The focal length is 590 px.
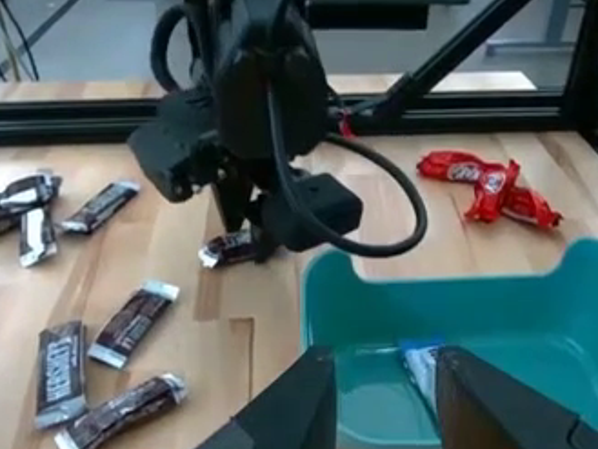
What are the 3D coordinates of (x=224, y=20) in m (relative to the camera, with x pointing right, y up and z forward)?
(-0.038, 0.105, 0.315)

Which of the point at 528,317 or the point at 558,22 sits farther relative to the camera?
the point at 558,22

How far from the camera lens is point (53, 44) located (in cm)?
336.7

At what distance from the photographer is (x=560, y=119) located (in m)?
0.661

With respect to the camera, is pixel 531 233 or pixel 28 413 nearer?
pixel 28 413

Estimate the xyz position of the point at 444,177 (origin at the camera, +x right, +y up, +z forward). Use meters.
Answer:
(0.143, 0.046, 0.574)

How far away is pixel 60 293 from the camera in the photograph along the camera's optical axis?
0.449 meters

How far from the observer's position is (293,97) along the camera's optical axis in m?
0.299

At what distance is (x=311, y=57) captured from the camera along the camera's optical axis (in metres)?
0.291

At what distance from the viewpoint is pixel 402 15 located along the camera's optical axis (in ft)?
3.093

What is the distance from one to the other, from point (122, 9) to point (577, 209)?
12.577 ft

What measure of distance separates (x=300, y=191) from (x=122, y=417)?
17.3cm

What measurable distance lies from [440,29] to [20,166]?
0.674 metres

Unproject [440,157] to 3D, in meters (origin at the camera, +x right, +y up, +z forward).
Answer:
(0.141, 0.066, 0.581)

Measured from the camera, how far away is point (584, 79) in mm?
633

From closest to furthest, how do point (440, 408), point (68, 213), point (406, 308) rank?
point (440, 408)
point (406, 308)
point (68, 213)

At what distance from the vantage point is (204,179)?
374 millimetres

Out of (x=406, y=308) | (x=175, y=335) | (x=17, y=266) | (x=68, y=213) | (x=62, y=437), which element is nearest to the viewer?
(x=62, y=437)

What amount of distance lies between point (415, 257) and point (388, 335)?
0.352ft

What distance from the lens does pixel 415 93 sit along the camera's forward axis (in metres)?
0.635

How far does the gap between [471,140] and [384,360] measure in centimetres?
34.7

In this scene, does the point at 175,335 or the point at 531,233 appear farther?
the point at 531,233

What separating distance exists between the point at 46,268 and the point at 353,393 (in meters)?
0.269
